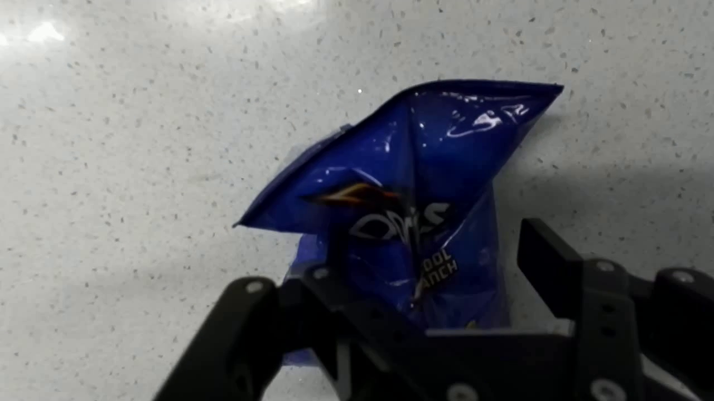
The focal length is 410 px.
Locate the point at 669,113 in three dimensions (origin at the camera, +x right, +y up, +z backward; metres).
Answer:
(0.149, 0.042, -0.197)

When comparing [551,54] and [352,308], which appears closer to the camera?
[352,308]

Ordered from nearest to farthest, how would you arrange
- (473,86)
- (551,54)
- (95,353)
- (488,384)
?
(488,384) < (473,86) < (551,54) < (95,353)

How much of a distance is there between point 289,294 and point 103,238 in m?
0.155

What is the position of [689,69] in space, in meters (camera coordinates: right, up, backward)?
(0.154, 0.062, -0.192)

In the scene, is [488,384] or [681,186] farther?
[681,186]

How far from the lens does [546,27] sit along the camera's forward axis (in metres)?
0.190

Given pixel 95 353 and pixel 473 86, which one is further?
pixel 95 353

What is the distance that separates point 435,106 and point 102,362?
0.775 feet

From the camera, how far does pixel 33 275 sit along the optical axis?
0.228 m

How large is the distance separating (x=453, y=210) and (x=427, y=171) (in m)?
0.021

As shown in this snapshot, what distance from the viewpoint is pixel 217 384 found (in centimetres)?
8.1

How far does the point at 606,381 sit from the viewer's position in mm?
72

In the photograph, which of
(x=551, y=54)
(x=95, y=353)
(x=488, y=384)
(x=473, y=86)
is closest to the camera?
(x=488, y=384)

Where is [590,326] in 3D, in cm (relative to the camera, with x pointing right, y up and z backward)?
(5.0, -2.7, -9.0)

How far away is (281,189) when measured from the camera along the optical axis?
14.7 cm

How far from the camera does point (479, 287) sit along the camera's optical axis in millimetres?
171

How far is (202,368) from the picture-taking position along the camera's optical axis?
8.5 centimetres

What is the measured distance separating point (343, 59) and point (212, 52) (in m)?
0.063

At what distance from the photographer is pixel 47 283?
8.98 inches

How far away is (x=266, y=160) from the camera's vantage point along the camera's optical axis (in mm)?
207

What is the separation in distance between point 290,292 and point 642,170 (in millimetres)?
186

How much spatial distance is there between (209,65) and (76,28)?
0.066m
